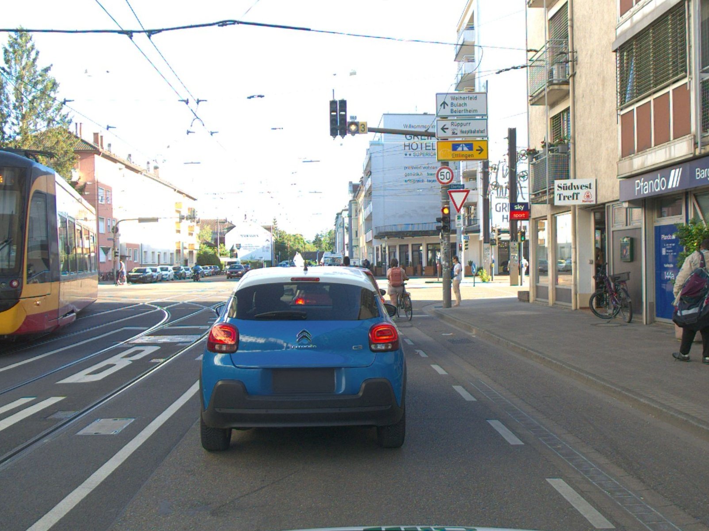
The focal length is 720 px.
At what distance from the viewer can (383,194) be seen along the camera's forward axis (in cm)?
7405

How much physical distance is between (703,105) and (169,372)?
9258 millimetres

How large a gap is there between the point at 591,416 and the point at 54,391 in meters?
6.32

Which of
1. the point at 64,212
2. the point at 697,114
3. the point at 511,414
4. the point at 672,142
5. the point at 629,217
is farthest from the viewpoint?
the point at 629,217

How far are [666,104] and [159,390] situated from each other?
9.78 m

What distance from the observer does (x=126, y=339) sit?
48.4 feet

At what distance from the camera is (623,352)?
34.5ft

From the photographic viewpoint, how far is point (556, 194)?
58.2 feet

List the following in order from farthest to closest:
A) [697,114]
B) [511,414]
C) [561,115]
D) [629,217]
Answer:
[561,115], [629,217], [697,114], [511,414]

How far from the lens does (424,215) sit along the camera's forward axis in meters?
74.1

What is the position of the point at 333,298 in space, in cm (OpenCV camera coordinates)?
(-16, 25, 569)

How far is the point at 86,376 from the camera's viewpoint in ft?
32.4

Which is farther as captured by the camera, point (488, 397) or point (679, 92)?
point (679, 92)

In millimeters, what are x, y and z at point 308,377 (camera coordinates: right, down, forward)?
(-350, 817, 5493)

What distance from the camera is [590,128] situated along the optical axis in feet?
58.4

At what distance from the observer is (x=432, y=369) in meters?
10.6

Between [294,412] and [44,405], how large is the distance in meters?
3.91

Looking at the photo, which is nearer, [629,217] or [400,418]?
[400,418]

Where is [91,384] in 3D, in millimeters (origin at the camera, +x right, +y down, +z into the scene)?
(-3359, 1452, 9294)

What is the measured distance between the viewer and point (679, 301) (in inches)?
363

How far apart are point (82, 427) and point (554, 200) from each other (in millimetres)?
15589

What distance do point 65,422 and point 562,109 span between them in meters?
16.5

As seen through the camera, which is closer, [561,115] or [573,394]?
[573,394]
